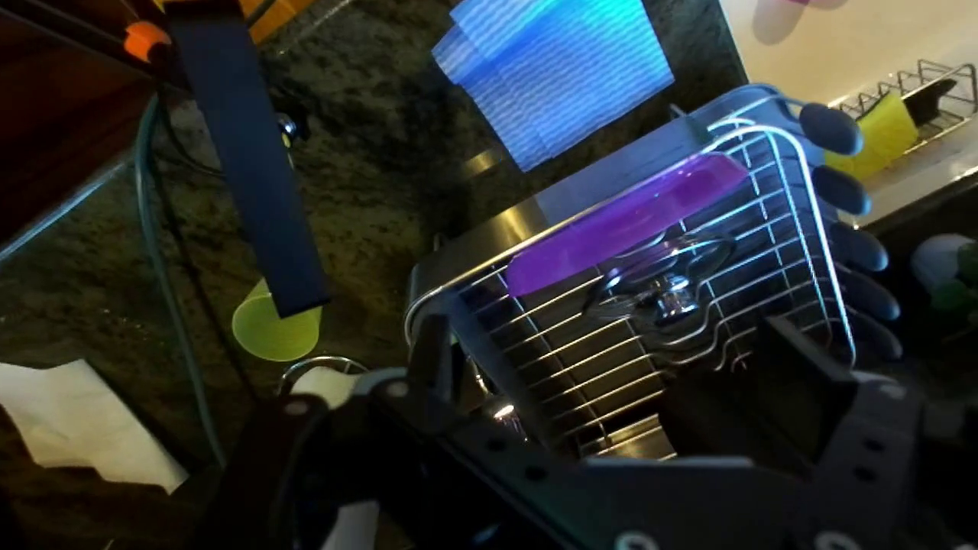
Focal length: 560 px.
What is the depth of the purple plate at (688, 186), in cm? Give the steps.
True size ~ 16.4 cm
Opposite edges: (508, 286), (733, 161)
Apparent size = sqrt((733 - 508)**2 + (286 - 161)**2) = 257 px
Depth = focal length * true size / apparent size = 560 * 16.4 / 257 = 35.7 cm
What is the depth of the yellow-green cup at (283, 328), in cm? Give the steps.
True size ~ 7.7 cm
Opposite edges: (238, 306), (315, 345)
Apparent size = sqrt((315 - 238)**2 + (345 - 306)**2) = 86 px
Depth = focal length * true size / apparent size = 560 * 7.7 / 86 = 50.1 cm
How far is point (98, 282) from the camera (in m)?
0.568
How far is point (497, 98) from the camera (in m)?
0.497
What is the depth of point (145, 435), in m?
0.659
